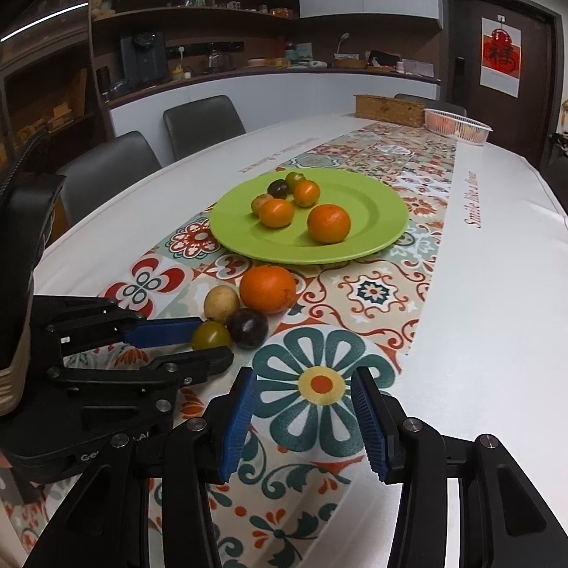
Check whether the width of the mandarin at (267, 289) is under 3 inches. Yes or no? yes
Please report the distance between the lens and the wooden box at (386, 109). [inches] 30.5 inches
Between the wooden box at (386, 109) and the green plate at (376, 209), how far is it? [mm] 801 millimetres
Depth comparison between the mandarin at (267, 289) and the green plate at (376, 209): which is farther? the green plate
